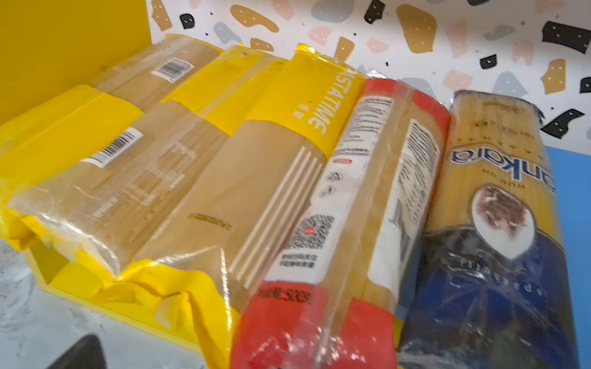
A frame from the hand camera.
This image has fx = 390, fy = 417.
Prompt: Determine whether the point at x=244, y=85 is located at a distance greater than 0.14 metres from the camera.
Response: Yes.

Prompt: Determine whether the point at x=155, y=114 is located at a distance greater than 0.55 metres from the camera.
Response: No.

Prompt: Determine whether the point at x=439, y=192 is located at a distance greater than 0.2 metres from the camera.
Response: Yes.

